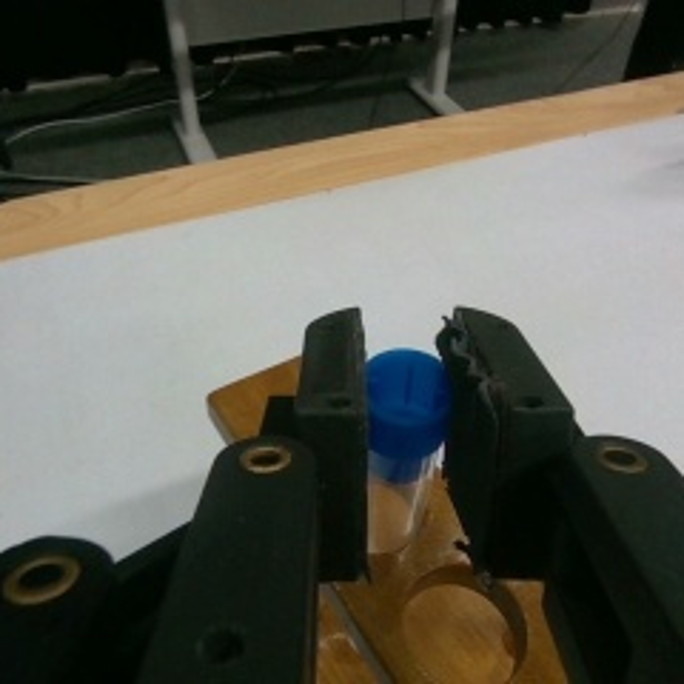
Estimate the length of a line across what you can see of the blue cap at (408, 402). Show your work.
True size ≈ 1.6 cm
Endpoints: (408, 351), (408, 460)
Size in the image = 460 - 351 = 109 px
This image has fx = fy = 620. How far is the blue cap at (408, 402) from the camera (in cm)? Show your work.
Distance = focal length · true size / size in the image = 620 · 1.6 / 109 = 9.1 cm
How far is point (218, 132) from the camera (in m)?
1.75
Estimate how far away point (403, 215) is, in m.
0.36
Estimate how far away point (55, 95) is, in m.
1.85
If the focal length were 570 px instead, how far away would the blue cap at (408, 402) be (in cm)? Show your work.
Distance = focal length · true size / size in the image = 570 · 1.6 / 109 = 8.4 cm
